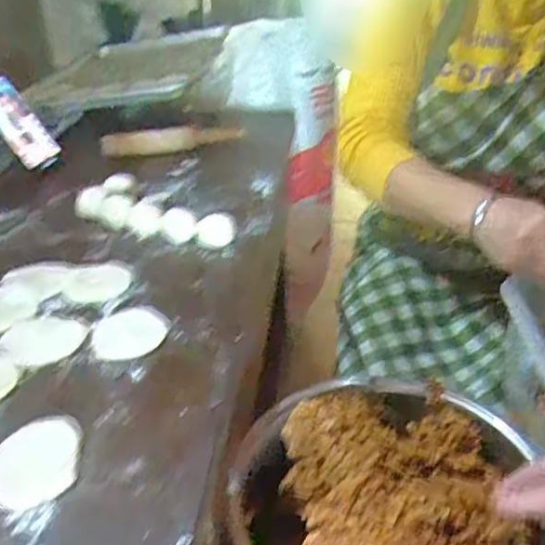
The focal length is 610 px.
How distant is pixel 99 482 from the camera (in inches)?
17.54

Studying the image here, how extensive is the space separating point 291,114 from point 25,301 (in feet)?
3.14

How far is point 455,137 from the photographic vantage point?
0.79m

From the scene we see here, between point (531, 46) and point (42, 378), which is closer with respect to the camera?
point (42, 378)

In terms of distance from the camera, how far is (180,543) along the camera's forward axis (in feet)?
1.29

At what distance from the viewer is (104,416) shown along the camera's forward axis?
0.50 meters

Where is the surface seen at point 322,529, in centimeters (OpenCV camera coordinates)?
(3.8, 19.9, 46.1)

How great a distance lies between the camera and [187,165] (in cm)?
111.0

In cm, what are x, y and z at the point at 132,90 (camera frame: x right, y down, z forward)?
(-28.6, -37.2, 126.7)

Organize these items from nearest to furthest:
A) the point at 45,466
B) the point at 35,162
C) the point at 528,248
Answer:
the point at 45,466 < the point at 528,248 < the point at 35,162

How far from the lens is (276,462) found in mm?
569

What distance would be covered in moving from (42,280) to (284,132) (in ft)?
3.29

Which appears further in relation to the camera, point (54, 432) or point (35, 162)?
point (35, 162)

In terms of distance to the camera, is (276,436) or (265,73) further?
(265,73)

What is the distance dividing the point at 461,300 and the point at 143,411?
52.4 cm

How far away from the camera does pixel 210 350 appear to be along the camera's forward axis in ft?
1.99

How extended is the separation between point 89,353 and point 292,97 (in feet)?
3.30

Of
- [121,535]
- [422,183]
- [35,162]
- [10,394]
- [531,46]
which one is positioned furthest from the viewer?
[35,162]

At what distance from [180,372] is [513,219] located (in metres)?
0.39

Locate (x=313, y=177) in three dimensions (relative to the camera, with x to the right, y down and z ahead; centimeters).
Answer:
(11.1, -25.3, 162.0)

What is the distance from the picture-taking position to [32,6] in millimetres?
1432

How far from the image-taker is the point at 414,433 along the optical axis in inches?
25.10

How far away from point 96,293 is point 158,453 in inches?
11.50
